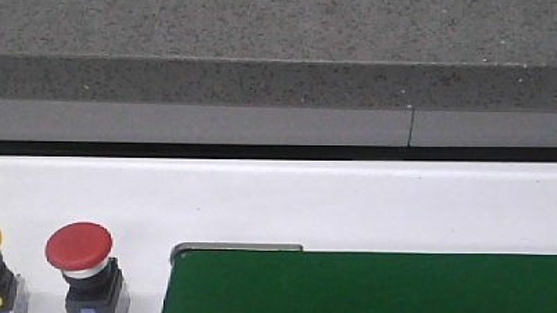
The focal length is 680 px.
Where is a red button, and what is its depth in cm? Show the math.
Position in the image: (78, 247)
Opposite edges: (46, 246), (111, 246)
Apparent span = 111 - 46 = 65 px
Physical span ≈ 3.8 cm
Depth = focal length · physical span / apparent span = 680 · 3.8 / 65 = 39.8 cm
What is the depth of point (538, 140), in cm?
56.6
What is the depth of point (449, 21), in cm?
54.5
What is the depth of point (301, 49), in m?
0.515
